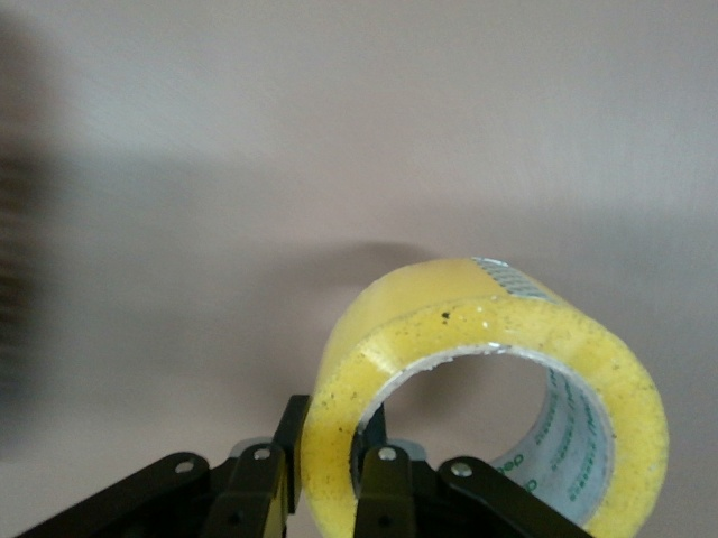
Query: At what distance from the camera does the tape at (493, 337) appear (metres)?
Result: Roughly 0.114 m from the viewpoint.
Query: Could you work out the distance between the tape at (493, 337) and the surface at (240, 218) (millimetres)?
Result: I'd say 147 mm.
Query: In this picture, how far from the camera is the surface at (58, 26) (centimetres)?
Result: Somewhere near 20.0 cm.
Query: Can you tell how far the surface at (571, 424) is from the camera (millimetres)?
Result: Looks like 154 mm.
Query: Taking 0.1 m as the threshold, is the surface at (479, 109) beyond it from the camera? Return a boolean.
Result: True
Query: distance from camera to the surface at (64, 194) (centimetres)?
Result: I'd say 21.6 cm.
